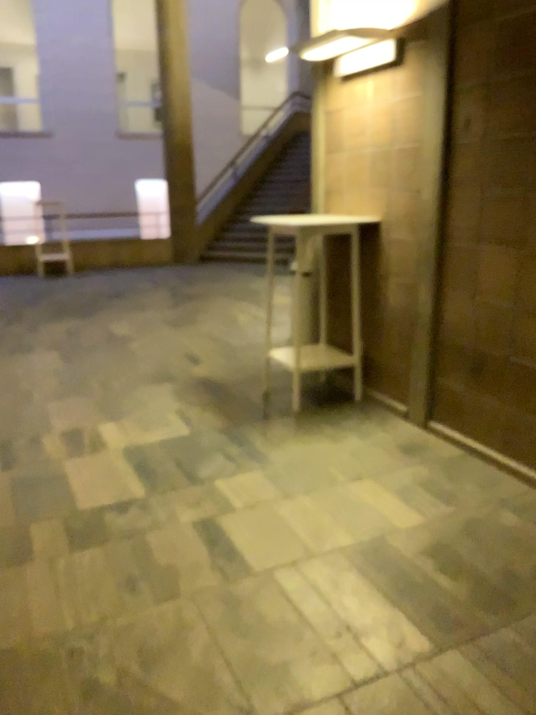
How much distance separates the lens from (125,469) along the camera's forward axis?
9.94 ft

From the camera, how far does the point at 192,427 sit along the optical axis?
3.55 meters

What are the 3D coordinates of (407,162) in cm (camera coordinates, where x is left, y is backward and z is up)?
(-80, -344, 106)

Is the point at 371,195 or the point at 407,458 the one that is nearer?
the point at 407,458

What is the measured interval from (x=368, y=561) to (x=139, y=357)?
3070 millimetres

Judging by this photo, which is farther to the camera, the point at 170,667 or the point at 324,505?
the point at 324,505

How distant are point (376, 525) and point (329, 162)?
8.39 ft

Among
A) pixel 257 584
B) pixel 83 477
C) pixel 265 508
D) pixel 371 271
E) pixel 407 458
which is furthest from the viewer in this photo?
pixel 371 271

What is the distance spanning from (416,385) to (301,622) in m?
1.90

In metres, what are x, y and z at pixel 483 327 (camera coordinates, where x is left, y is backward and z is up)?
(-1.08, -3.04, 0.11)

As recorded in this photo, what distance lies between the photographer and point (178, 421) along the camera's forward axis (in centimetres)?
363

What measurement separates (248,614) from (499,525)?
1143mm

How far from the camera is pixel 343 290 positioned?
4.19 meters

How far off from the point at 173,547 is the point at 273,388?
192 centimetres

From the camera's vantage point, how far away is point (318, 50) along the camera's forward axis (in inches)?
137

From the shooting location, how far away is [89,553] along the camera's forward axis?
2.34m

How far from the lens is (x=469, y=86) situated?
2939 millimetres

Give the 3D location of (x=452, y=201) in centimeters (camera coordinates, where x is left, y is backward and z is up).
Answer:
(-96, -316, 77)

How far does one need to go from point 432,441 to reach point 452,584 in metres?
1.28

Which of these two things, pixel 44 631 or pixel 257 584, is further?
pixel 257 584

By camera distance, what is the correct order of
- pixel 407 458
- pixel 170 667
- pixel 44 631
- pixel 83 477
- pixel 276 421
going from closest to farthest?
pixel 170 667 → pixel 44 631 → pixel 83 477 → pixel 407 458 → pixel 276 421

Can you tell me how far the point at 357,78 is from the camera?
12.5ft

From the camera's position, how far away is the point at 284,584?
85.0 inches
